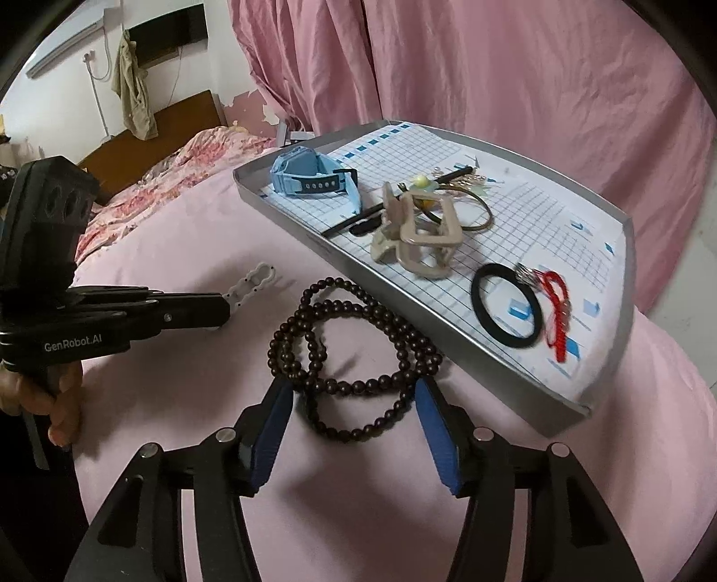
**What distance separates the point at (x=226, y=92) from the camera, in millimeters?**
1528

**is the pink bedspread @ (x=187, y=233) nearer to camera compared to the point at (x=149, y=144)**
Yes.

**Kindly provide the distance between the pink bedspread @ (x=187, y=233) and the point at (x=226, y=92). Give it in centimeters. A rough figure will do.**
230

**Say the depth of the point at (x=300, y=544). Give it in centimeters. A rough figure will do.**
8

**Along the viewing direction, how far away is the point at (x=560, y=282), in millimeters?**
148

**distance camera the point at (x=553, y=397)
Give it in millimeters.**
79

